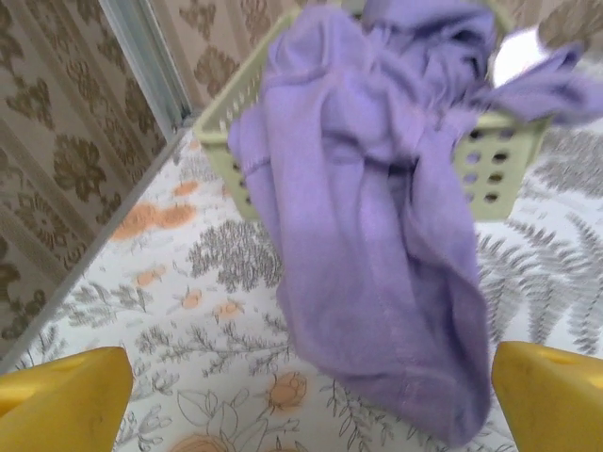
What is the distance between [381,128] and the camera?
0.567 feet

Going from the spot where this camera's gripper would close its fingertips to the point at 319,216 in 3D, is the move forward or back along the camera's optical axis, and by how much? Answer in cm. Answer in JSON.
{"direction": "forward", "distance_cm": 6.9}

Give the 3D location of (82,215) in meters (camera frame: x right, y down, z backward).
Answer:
(-0.231, -0.012, -0.377)

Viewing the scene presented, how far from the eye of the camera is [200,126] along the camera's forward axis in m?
0.238

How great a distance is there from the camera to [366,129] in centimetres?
17.2

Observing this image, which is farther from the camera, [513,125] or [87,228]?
[87,228]

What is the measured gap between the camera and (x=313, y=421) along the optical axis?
0.567 feet

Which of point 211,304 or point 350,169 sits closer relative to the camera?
point 350,169

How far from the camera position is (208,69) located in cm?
48.9

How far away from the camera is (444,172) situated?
0.167 metres

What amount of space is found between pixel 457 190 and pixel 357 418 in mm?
116

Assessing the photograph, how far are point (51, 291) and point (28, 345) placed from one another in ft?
0.379

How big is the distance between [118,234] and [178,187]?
2.67 inches

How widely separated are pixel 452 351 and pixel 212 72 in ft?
1.501

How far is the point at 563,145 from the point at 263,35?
1.147 feet

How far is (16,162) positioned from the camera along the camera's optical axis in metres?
0.313

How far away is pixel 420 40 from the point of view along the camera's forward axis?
0.866 feet

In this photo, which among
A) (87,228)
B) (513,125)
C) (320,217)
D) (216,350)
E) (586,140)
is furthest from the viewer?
(87,228)

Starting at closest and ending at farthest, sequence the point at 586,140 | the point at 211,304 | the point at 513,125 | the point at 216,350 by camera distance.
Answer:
the point at 513,125
the point at 216,350
the point at 211,304
the point at 586,140

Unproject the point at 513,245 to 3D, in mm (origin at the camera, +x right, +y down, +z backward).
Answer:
(130, 12, -226)

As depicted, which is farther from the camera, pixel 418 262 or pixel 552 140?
pixel 552 140

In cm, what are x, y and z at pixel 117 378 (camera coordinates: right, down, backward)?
(-4.6, 3.7, -8.8)

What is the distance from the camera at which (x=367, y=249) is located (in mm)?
199

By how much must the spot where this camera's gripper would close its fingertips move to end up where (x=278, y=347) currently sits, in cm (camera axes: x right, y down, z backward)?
(-1.7, 3.3, -11.1)

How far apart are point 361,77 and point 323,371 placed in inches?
5.83

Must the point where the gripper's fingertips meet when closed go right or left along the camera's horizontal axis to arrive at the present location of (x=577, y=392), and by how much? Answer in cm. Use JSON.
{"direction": "right", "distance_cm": 4.8}

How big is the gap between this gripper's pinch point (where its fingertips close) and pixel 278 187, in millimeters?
91
